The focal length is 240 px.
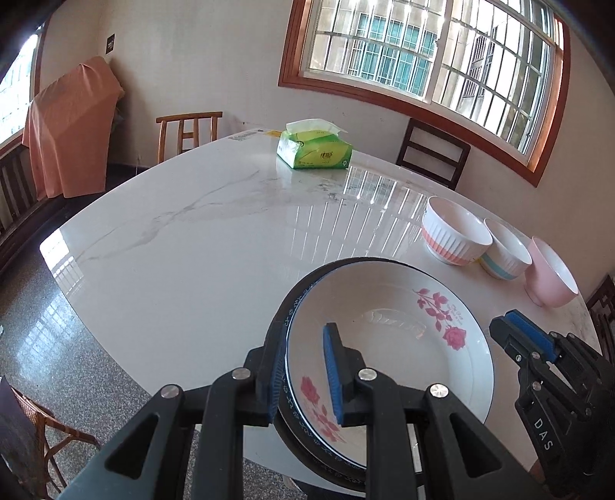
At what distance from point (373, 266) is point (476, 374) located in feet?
0.45

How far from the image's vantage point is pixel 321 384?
5.45 inches

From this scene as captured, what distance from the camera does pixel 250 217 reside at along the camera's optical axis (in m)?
0.30

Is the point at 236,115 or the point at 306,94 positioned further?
the point at 236,115

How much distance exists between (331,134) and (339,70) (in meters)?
1.00

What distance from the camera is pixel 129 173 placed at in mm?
1684

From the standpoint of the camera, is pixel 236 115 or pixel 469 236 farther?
pixel 236 115

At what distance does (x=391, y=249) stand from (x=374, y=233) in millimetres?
35

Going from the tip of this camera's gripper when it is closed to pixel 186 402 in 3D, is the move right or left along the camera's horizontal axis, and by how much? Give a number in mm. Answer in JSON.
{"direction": "left", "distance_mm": 41}

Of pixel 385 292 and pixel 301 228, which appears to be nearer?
pixel 385 292

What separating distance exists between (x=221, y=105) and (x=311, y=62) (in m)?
0.60

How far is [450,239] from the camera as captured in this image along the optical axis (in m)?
0.26

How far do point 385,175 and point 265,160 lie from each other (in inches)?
11.05

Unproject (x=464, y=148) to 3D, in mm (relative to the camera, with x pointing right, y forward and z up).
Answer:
(798, 859, 581)

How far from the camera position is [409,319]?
0.647 feet

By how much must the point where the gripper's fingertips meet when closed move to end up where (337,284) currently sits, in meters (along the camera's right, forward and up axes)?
(0.028, 0.055, 0.020)

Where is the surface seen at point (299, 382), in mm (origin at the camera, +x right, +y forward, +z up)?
(-2, 127, -68)

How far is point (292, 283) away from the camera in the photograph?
0.763ft

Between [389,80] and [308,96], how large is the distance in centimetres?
46.9

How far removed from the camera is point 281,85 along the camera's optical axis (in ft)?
3.21

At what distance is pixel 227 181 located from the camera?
370mm

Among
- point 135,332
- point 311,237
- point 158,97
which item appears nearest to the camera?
point 135,332

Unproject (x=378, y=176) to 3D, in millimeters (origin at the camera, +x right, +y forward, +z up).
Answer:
(172, 498, 207)

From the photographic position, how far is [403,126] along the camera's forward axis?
0.93 m

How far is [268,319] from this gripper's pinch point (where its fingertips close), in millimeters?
76

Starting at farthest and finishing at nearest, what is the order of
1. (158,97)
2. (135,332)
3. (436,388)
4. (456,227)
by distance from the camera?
(158,97) > (456,227) > (135,332) > (436,388)

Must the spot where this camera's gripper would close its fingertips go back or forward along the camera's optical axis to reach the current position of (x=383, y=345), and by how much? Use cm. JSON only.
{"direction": "forward", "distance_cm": 4.9}
